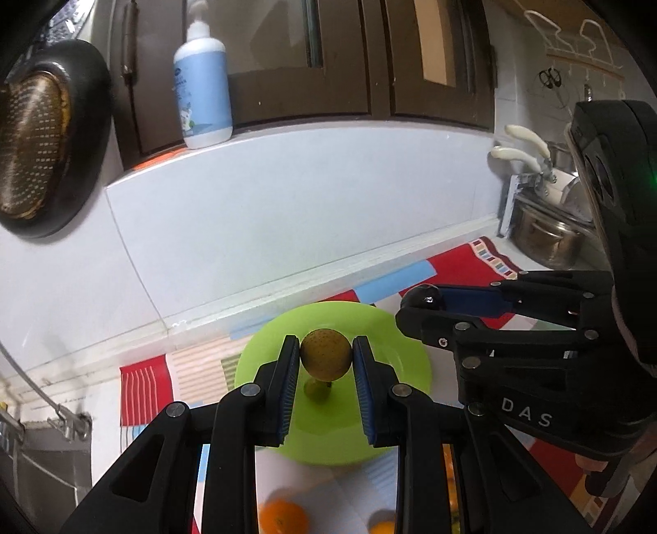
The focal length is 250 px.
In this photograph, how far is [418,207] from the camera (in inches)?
14.58

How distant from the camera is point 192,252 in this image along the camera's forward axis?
0.256m

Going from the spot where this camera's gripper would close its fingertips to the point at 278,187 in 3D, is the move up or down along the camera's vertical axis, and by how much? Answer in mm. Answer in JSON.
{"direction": "up", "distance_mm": 136}

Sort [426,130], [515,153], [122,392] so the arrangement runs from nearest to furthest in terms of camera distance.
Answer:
[122,392] < [426,130] < [515,153]

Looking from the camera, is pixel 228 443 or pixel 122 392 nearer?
pixel 228 443

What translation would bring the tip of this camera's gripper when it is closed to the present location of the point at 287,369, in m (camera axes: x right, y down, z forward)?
(-0.015, 0.002, -0.033)

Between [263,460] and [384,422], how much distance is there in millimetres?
192

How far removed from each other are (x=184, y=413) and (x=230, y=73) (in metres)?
0.346

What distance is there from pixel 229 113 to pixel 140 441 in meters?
0.284

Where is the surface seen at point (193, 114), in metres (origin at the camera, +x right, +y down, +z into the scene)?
(-0.132, -0.164, 0.187)

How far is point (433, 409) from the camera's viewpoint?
6.6 cm

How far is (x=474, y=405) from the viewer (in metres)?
0.064

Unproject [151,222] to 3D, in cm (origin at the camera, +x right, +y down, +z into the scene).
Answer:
(-18.3, -6.0, 21.5)

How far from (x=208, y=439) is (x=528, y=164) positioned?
60.1 cm

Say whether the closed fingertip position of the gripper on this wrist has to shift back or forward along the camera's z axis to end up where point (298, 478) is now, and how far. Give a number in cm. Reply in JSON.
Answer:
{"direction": "forward", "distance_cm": 4.5}

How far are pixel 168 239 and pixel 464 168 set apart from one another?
18.40 inches

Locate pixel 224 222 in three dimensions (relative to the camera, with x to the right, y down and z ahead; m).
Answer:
(-0.110, -0.062, 0.256)

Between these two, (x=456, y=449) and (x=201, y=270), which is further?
(x=201, y=270)

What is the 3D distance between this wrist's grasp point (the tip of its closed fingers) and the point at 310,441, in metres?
0.132

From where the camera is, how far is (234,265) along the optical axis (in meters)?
0.290

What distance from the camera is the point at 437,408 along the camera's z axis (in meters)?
0.070

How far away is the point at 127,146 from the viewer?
0.200m

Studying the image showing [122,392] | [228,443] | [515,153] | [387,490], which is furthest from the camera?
[515,153]

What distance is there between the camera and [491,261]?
415mm

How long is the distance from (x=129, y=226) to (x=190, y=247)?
7.7 centimetres

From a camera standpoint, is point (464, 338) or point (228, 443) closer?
point (228, 443)

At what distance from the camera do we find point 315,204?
294 millimetres
